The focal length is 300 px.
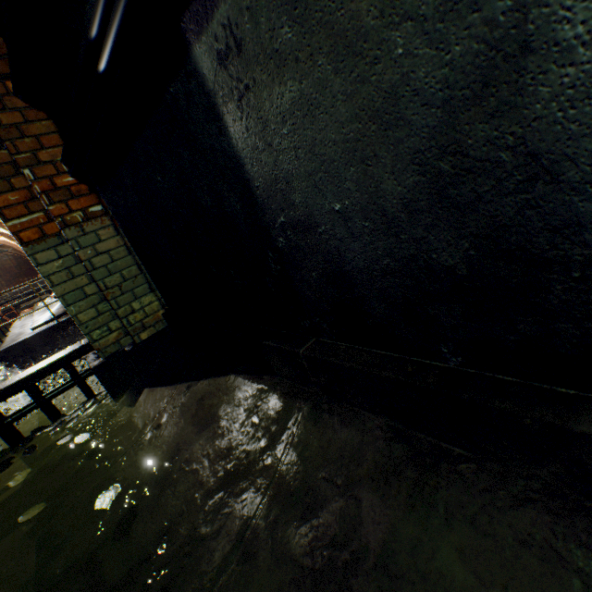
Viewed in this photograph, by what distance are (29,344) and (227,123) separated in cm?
1012

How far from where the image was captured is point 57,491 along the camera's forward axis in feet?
6.48

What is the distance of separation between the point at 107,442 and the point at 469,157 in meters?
2.76

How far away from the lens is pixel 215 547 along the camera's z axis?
3.95ft

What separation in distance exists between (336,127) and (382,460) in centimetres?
104

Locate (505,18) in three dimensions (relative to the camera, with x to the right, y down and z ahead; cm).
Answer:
(34, -45, 48)

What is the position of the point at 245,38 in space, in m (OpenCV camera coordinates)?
(-0.14, -0.71, 0.82)

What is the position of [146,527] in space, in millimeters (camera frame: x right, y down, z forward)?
(-726, 1127, 1439)

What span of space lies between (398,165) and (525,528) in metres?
0.93

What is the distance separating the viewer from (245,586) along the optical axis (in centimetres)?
104

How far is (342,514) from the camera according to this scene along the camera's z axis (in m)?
1.00

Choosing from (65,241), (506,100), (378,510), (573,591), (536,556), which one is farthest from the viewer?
(65,241)

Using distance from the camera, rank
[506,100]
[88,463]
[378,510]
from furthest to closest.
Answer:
[88,463], [378,510], [506,100]

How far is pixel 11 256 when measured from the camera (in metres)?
27.5

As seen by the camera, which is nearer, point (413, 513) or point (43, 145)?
point (413, 513)

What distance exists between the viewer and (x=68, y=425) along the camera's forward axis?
8.13 feet

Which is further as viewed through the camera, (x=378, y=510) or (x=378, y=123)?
(x=378, y=510)

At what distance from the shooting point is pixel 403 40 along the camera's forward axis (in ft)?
1.92

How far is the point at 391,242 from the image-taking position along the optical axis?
2.75 feet

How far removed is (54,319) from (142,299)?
8735mm

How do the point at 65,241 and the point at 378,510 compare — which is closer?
the point at 378,510

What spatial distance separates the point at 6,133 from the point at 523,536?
135 inches

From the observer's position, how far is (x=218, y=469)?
146 centimetres
